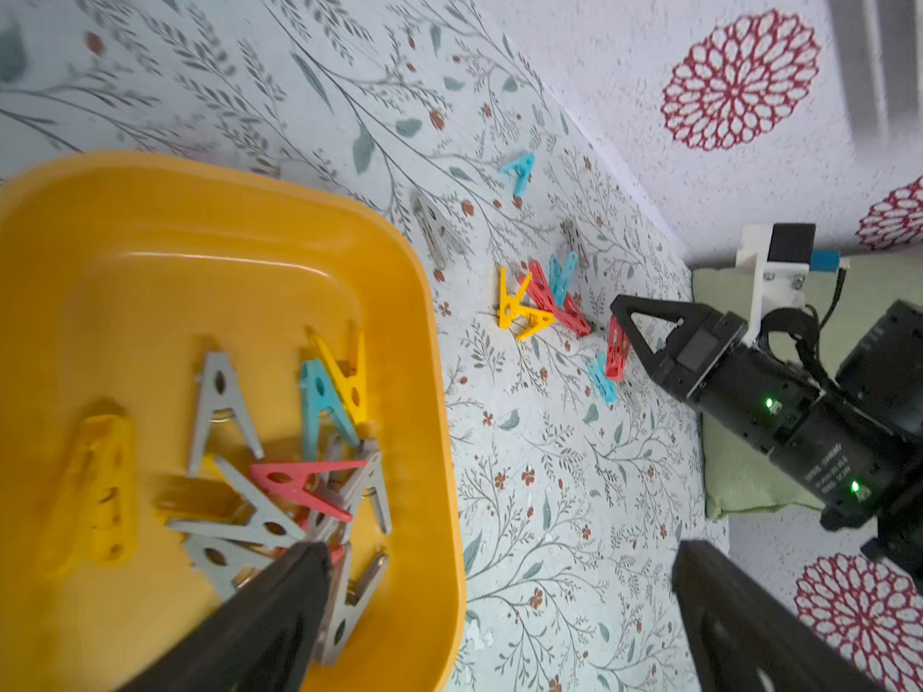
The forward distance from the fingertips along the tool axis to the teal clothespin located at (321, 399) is 12.2 cm.
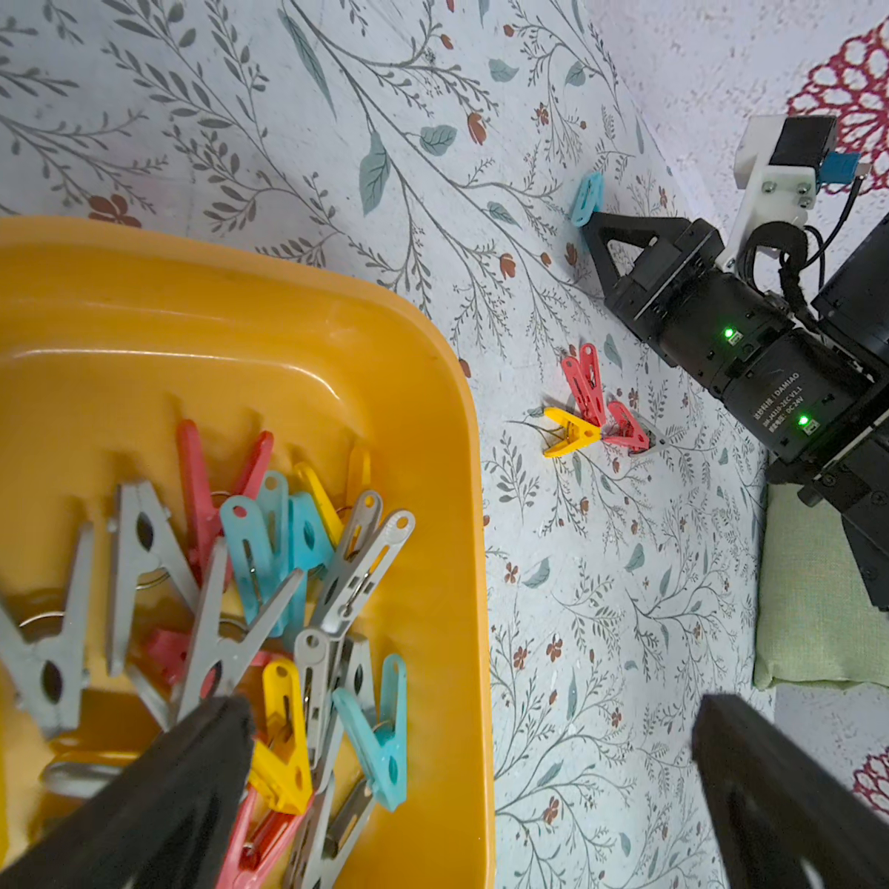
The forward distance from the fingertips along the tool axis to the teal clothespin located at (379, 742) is 6.8 cm.
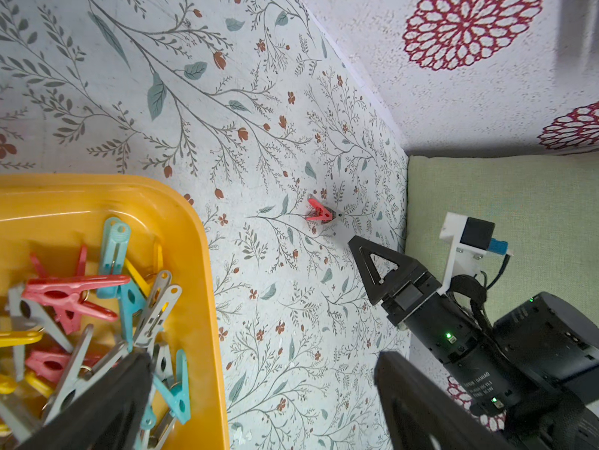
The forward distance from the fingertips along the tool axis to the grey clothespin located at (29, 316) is 5.5 cm.
